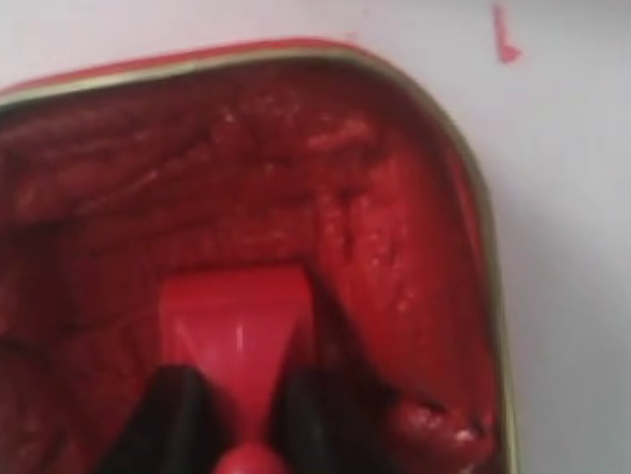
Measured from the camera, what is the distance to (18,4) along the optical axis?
0.13 meters

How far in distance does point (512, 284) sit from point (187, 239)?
0.172ft

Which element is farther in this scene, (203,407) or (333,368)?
(333,368)

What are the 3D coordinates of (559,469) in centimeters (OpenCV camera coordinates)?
(4.0, 3.8, 15.2)

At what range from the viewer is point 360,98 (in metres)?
0.12

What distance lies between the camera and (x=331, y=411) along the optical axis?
103mm

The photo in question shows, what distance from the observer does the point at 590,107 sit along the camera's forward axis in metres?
0.14

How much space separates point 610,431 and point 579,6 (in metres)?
0.07

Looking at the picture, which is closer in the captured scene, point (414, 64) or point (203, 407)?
point (203, 407)

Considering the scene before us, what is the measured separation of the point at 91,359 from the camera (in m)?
0.14

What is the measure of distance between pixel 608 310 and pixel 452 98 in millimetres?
42

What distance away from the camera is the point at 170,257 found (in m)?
0.13

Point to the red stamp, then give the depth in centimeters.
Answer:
[239, 331], 11.5 centimeters

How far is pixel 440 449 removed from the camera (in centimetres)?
12.9

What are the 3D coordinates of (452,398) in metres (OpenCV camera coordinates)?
(0.019, 0.023, 0.129)

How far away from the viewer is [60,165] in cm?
12.4

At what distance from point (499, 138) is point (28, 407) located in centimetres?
8.2

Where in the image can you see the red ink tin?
(487,263)
